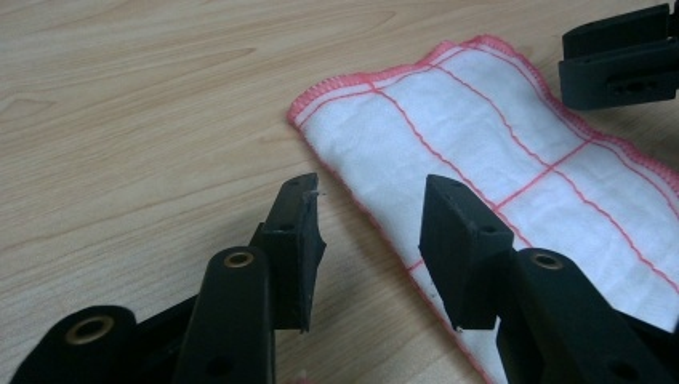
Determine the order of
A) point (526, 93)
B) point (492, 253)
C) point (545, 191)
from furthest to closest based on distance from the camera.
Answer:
point (526, 93), point (545, 191), point (492, 253)

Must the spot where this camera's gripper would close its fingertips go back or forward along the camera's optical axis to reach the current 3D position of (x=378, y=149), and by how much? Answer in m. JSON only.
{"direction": "forward", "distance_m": 0.029}

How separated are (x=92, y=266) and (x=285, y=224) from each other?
0.082 metres

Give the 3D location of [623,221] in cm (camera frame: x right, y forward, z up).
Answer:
(12.1, 14.7, -1.2)

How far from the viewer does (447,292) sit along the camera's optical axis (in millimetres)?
84

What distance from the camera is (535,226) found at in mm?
137

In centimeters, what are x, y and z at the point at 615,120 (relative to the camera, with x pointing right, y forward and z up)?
(16.0, 20.0, 4.2)

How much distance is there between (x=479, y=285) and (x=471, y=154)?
0.290ft

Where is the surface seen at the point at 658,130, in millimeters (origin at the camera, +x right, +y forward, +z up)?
(186, 201, 36)

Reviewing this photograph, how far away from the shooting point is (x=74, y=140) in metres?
0.138

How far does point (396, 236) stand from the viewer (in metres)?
0.124

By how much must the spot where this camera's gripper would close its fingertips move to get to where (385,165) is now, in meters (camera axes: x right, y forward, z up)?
(0.008, 0.025, 0.018)

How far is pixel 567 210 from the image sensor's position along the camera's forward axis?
145 mm

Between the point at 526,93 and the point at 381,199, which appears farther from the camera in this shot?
the point at 526,93

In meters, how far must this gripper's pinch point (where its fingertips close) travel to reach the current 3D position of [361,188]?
0.020

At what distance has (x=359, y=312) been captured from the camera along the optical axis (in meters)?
0.120

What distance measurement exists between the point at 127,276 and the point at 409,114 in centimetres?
12.7

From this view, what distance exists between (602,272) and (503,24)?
0.586ft

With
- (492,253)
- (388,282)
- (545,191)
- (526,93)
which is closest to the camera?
(492,253)

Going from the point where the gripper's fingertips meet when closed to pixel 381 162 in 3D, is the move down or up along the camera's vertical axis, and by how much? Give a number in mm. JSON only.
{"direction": "up", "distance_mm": 19}

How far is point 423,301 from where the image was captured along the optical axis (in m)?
0.126

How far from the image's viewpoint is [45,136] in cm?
13.7

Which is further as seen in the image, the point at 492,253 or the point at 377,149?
the point at 377,149

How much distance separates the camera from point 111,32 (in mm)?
173

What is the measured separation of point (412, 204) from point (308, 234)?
0.195ft

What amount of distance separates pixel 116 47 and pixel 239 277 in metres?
0.163

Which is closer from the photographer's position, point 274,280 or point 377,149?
point 274,280
